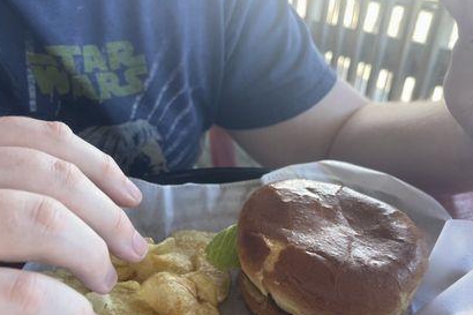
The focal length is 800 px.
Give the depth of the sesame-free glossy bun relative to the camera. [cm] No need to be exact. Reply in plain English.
In this image, the depth of the sesame-free glossy bun is roughly 44 cm.
